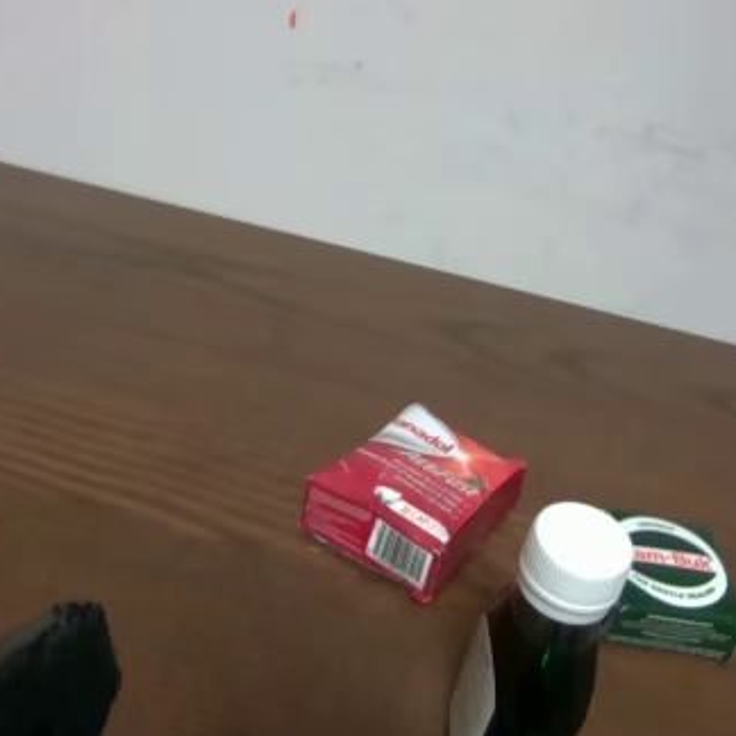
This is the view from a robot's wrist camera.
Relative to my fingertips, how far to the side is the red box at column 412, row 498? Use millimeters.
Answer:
Left by 15 millimeters
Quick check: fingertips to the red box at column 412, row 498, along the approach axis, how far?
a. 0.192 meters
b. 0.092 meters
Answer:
a
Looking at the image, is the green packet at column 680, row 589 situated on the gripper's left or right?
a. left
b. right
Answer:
b
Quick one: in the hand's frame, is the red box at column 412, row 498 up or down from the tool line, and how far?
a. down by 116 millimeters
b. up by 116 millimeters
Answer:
a
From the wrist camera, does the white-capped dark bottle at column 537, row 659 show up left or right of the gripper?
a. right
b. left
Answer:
a
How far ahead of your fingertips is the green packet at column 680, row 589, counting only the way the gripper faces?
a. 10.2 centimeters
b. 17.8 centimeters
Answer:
b
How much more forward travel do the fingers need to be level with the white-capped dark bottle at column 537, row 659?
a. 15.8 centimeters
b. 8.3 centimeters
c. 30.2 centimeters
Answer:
b
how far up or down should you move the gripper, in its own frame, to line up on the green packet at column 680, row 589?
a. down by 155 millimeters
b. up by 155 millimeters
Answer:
a
